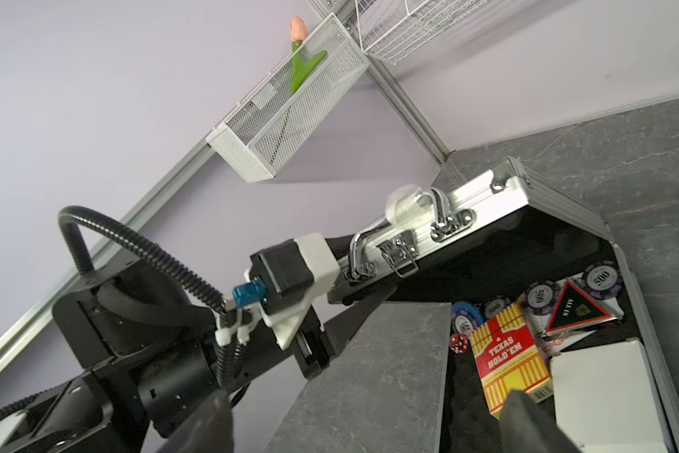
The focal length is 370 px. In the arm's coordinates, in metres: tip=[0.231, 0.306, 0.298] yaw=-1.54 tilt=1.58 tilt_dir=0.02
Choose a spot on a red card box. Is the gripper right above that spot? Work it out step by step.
Red card box: at (508, 357)
Spot straight below the gripper: below the picture
Gap right in the picture ≈ -0.022 m
Gap up in the picture ≈ 0.187 m
Picture right, in the arm's axes = (cos(yaw), sin(yaw)) = (cos(-1.54), sin(-1.54)) = (0.031, -1.000)
Picture up, in the arm's axes = (-sin(yaw), cos(yaw)) = (1.000, 0.031)
Move = gap right × picture right + gap up × picture up = -0.022 × (0.031, -1.000) + 0.187 × (1.000, 0.031) = (0.186, 0.028) m
Goal = tip + move = (0.231, 0.306) + (0.186, 0.028) = (0.417, 0.334) m
Length of the move = √(0.186² + 0.028²) = 0.188 m
Lined up (within 0.02 m)? 0.188 ≥ 0.02, so no
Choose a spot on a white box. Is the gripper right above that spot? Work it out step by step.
White box: at (605, 398)
Spot straight below the gripper: below the picture
Gap right in the picture ≈ 0.031 m
Gap up in the picture ≈ 0.119 m
Picture right, in the arm's axes = (cos(yaw), sin(yaw)) = (cos(-1.54), sin(-1.54)) = (0.031, -1.000)
Picture up, in the arm's axes = (-sin(yaw), cos(yaw)) = (1.000, 0.031)
Move = gap right × picture right + gap up × picture up = 0.031 × (0.031, -1.000) + 0.119 × (1.000, 0.031) = (0.120, -0.027) m
Goal = tip + move = (0.231, 0.306) + (0.120, -0.027) = (0.351, 0.279) m
Length of the move = √(0.120² + (-0.027)²) = 0.123 m
Lined up (within 0.02 m)? 0.123 ≥ 0.02, so no
